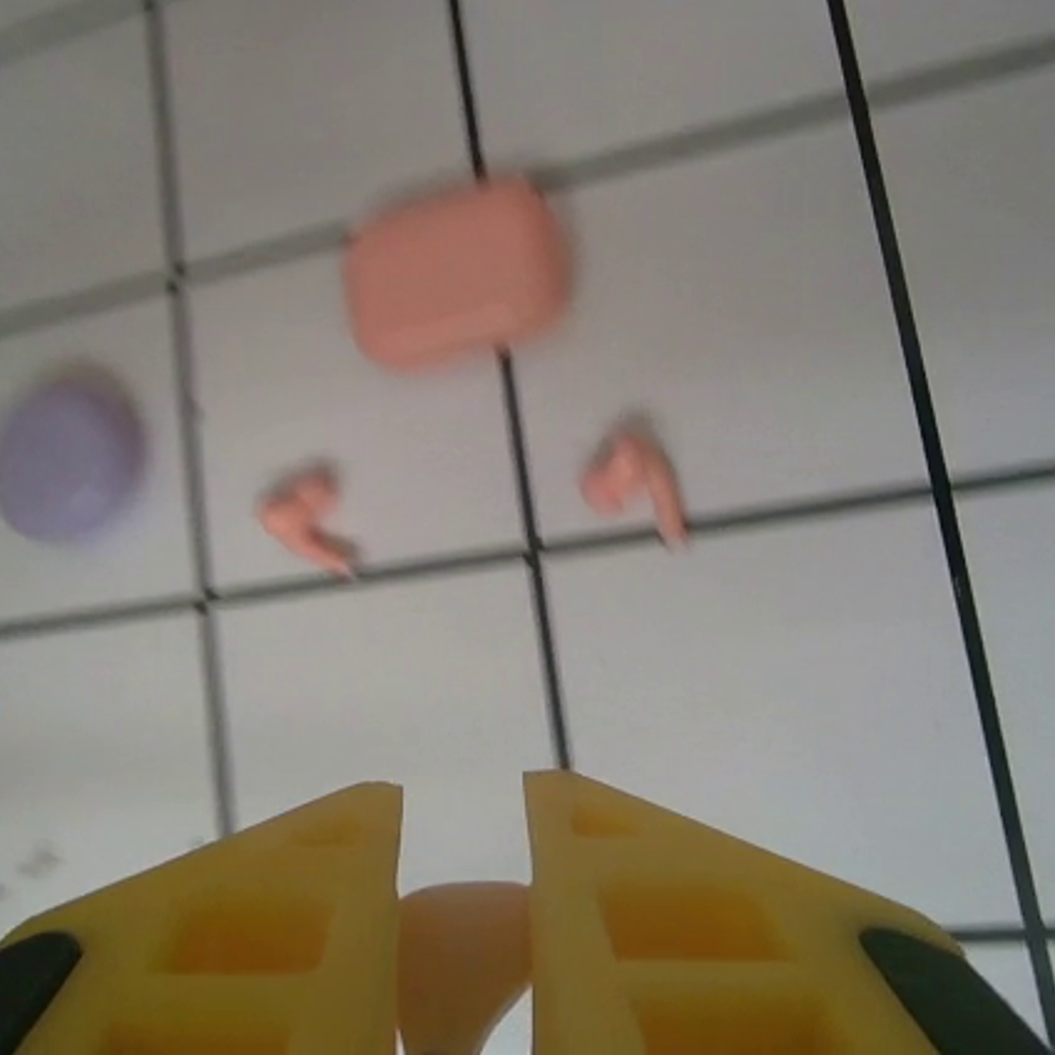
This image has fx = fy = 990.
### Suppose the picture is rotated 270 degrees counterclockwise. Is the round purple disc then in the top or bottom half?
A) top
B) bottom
A) top

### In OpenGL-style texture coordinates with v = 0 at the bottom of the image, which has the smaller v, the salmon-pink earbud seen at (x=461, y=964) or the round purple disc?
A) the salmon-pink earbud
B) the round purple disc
A) the salmon-pink earbud

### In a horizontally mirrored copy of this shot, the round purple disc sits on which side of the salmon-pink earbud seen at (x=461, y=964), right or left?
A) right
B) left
A) right

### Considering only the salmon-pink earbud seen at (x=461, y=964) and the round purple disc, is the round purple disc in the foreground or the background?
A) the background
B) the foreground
A) the background

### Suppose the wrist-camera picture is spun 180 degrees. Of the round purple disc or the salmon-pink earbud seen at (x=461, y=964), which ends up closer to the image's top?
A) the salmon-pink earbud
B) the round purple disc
A) the salmon-pink earbud

